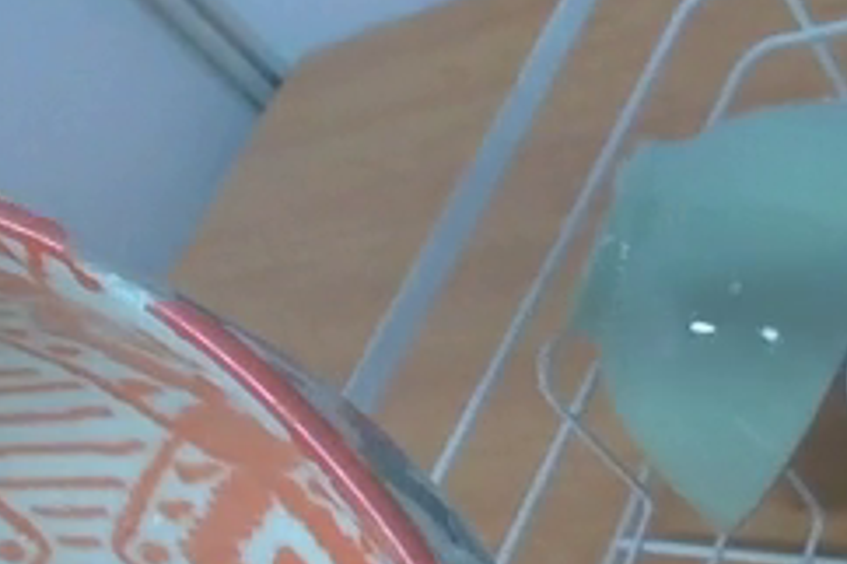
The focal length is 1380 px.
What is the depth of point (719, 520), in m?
0.358
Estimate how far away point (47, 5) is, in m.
0.825
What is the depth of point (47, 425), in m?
0.128
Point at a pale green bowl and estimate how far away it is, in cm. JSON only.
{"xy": [747, 292], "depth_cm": 32.1}
